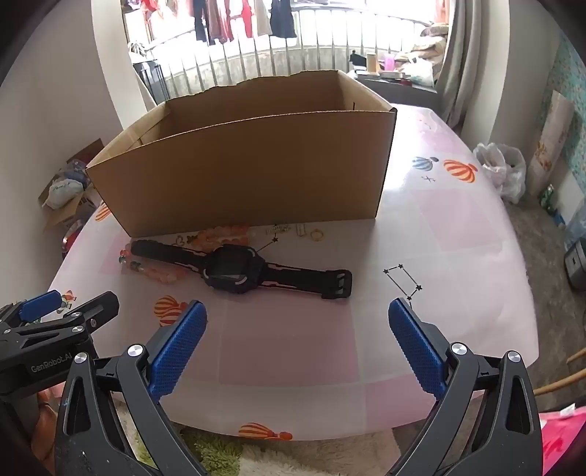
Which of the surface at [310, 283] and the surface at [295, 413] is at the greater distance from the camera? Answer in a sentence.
The surface at [310, 283] is the more distant one.
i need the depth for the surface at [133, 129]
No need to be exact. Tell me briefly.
8 inches, roughly.
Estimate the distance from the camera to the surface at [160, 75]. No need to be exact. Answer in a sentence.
It's roughly 40 inches from the lens.
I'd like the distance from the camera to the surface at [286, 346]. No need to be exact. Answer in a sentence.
The depth is 6 inches.
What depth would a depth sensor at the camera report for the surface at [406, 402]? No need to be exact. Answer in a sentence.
The surface at [406, 402] sits about 4 inches away.
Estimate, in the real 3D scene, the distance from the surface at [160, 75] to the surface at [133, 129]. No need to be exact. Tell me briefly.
Close to 58 inches.
